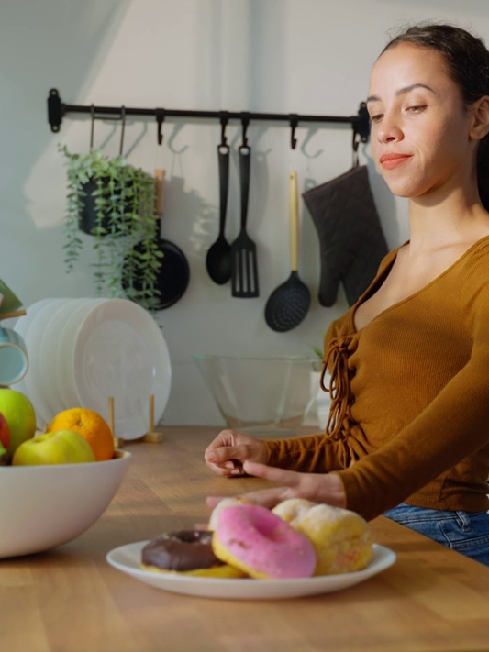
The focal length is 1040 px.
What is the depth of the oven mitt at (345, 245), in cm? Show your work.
Opposite edges: (335, 177), (355, 303)
Actual size ≈ 28.7 cm
Apparent size = √((355 - 335)² + (303 - 177)²) = 128 px
Distance = focal length × actual size / apparent size = 1040 × 28.7 / 128 = 233.2 cm
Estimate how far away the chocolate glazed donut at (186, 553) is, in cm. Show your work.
Opposite edges: (140, 558), (212, 547)
Actual size ≈ 5.1 cm
Apparent size = √((212 - 140)² + (558 - 547)²) = 73 px
Distance = focal length × actual size / apparent size = 1040 × 5.1 / 73 = 72.7 cm
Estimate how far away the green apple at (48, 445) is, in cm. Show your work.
Opposite edges: (11, 457), (93, 453)
Actual size ≈ 6.4 cm
Apparent size = √((93 - 11)² + (457 - 453)²) = 82 px
Distance = focal length × actual size / apparent size = 1040 × 6.4 / 82 = 81.2 cm
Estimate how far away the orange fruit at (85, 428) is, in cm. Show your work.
Opposite edges: (52, 418), (115, 455)
Actual size ≈ 6.5 cm
Apparent size = √((115 - 52)² + (455 - 418)²) = 73 px
Distance = focal length × actual size / apparent size = 1040 × 6.5 / 73 = 92.6 cm
